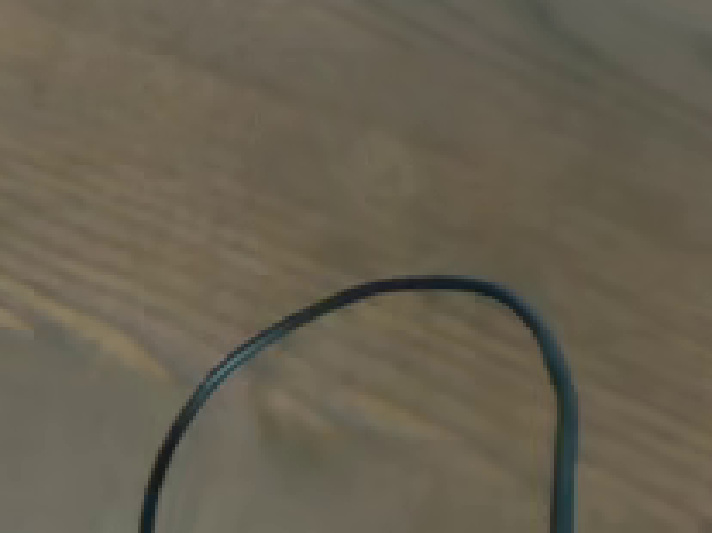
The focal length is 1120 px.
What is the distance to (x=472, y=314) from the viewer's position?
51.2cm

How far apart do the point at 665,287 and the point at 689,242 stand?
0.090ft

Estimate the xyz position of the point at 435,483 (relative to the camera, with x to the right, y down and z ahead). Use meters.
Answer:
(0.036, 0.094, 0.487)

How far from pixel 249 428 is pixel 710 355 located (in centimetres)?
21.5

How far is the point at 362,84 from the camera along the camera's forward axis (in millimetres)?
544

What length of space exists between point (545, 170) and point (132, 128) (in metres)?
0.195

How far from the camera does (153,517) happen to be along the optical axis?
47.3 centimetres

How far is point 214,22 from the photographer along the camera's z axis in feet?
1.798

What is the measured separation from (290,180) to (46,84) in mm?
120

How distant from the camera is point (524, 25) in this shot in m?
0.564

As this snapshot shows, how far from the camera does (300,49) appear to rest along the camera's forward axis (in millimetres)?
548

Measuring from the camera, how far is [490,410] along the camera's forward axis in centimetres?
49.9

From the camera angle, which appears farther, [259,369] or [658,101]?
[658,101]

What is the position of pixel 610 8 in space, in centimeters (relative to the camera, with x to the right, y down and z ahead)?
(13.4, -13.5, 57.1)

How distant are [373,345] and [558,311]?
0.089 m

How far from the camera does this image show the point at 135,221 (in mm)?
512

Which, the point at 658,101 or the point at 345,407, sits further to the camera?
the point at 658,101

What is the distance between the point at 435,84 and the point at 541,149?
0.202ft

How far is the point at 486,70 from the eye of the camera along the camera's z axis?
1.815 feet

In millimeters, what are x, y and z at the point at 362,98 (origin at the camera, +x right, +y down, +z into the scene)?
(5, -82, 542)
